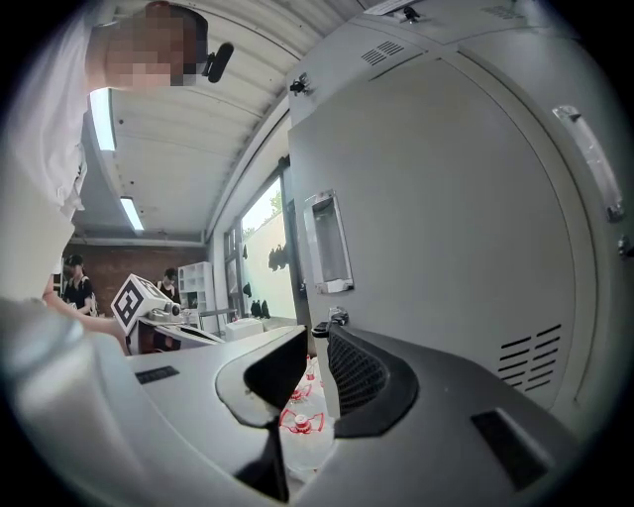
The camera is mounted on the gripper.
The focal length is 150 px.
Distance of the surface at (216, 186) from the lens? I need it in metres. Roughly is fine. roughly 2.1 metres
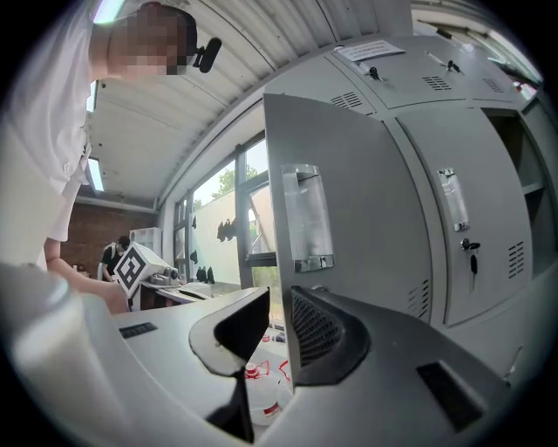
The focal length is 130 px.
Distance of the surface at (231, 269) from the lens? I need it in metres. Roughly is fine. roughly 1.6 metres
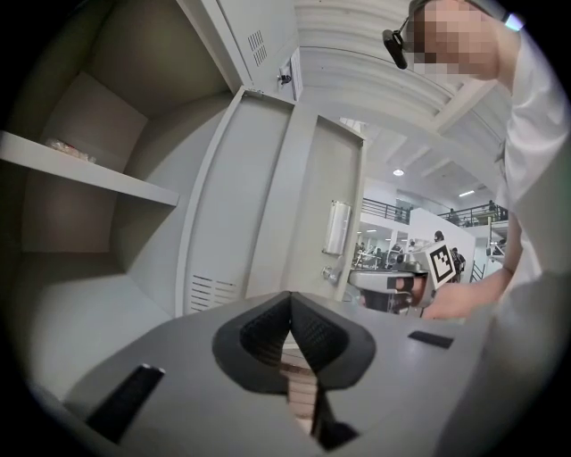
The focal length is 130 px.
Distance of the surface at (262, 252) from the lens? I need it in metres. Roughly is fine. roughly 0.2 metres
